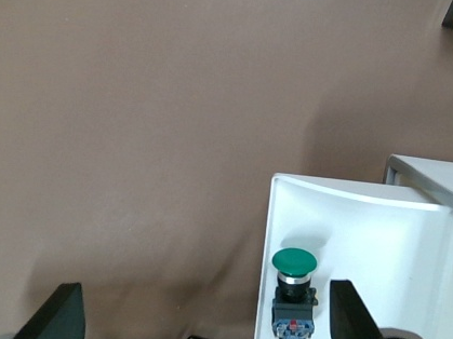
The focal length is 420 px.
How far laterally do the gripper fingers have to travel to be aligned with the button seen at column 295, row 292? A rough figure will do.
Maybe 7 centimetres right.
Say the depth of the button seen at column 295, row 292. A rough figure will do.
About 36 centimetres.
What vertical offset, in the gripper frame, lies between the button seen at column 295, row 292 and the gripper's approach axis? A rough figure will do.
Nudge it 10 centimetres down.
